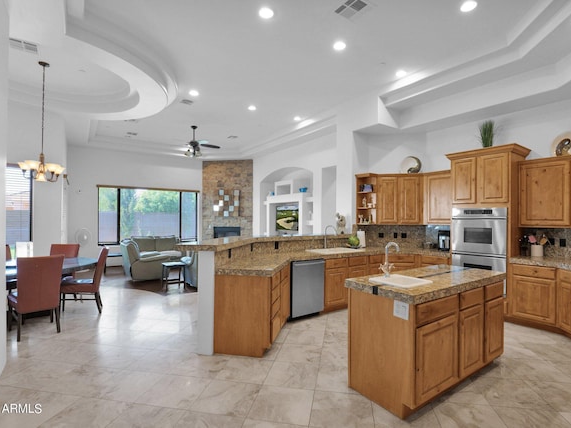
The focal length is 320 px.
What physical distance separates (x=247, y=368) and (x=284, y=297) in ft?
3.82

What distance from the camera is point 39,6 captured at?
2941mm

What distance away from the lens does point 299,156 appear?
8371 millimetres

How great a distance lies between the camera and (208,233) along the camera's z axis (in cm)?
1048

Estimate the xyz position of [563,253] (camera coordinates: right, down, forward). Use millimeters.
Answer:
(3841, 546, 4339)

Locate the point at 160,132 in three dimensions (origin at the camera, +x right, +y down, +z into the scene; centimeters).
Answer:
(-321, -209, 822)

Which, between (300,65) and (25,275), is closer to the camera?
(25,275)

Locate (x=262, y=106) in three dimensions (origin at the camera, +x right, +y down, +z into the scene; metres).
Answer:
(-0.45, -2.12, 6.28)

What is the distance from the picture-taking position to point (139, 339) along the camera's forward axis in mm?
3752

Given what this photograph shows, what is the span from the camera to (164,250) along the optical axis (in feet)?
28.6

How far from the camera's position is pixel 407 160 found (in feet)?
19.6

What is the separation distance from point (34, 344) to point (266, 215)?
6656mm

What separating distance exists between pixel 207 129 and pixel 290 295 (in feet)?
17.0

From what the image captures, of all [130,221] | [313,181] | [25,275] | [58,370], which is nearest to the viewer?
[58,370]

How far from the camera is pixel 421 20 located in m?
3.49

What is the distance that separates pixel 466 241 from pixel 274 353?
332 cm

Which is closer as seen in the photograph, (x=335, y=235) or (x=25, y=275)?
(x=25, y=275)

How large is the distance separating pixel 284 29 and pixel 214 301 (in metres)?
3.16

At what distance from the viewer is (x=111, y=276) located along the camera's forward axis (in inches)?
307

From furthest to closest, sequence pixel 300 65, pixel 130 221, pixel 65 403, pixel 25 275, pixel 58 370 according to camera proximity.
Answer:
1. pixel 130 221
2. pixel 300 65
3. pixel 25 275
4. pixel 58 370
5. pixel 65 403

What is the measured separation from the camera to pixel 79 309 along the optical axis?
4.98 metres

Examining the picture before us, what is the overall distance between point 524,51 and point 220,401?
4.99 metres

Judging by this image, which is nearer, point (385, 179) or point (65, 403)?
point (65, 403)
